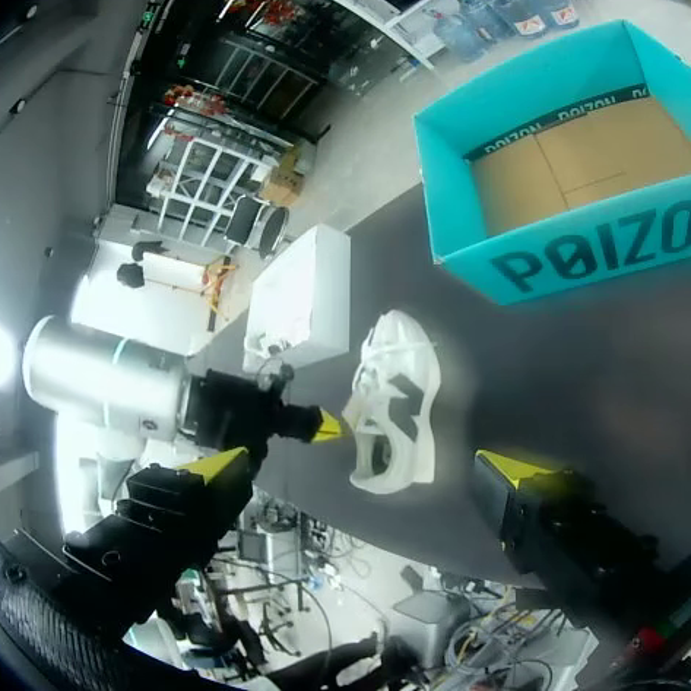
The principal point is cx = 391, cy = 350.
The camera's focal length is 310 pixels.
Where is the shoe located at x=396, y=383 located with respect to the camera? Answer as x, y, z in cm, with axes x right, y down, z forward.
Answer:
(4.2, 5.5, 43.1)
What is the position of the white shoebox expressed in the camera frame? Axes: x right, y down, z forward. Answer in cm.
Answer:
(-17.9, -9.0, 80.5)
